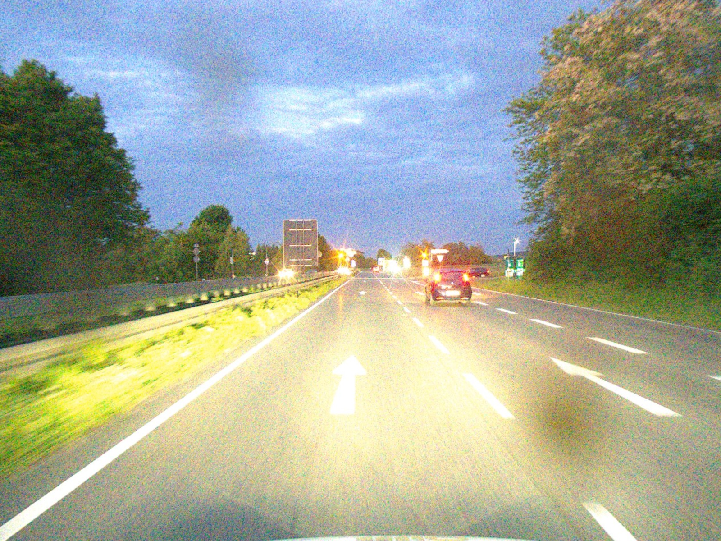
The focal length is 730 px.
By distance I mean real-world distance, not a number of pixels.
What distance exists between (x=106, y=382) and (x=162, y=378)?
1.93 meters

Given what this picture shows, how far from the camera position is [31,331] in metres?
9.40

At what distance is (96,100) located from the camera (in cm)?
4189

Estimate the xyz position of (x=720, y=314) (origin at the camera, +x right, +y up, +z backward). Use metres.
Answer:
(11.55, -1.33, -23.15)

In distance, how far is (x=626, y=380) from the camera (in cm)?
1009

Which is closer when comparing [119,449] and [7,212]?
[119,449]

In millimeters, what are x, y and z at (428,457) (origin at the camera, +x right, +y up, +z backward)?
(565, -1481, -6054)

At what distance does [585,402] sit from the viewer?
844 centimetres

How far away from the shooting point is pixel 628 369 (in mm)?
11274

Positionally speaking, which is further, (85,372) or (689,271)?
(689,271)

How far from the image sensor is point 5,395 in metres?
6.09

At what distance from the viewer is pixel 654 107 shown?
32.5 metres

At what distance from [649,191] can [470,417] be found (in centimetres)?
2751

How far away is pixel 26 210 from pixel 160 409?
3077 centimetres

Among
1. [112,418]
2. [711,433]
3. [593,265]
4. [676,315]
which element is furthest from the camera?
[593,265]

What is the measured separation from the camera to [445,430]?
6980mm

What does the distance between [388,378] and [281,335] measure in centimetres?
671

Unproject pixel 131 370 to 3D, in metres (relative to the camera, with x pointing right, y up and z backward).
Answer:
(-2.75, -1.15, -8.83)

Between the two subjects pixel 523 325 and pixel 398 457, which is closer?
pixel 398 457

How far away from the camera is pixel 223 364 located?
38.6ft

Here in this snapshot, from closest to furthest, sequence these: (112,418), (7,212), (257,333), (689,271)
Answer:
(112,418)
(257,333)
(689,271)
(7,212)

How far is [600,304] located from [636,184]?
7.08m

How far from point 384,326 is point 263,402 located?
1140 centimetres
